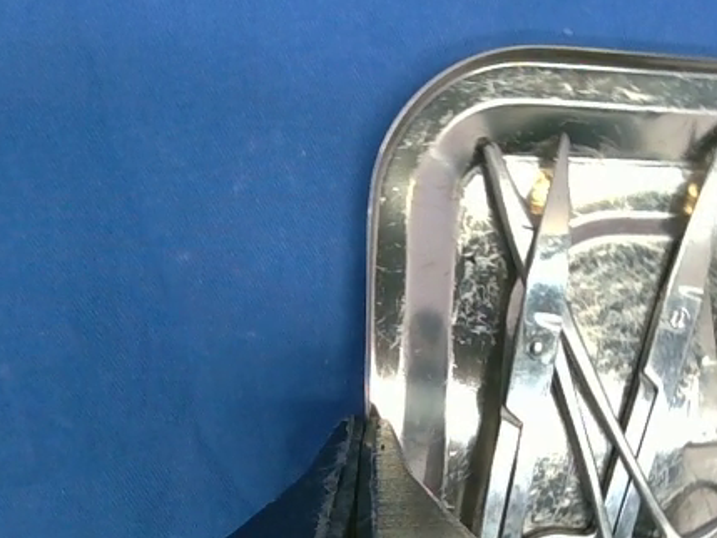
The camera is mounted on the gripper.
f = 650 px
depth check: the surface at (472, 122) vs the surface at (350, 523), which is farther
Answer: the surface at (472, 122)
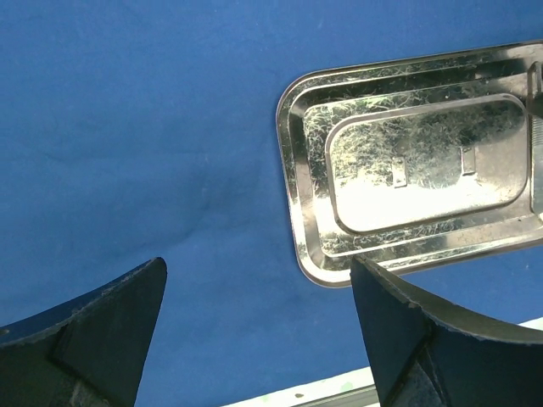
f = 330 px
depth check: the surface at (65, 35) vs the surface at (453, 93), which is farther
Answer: the surface at (453, 93)
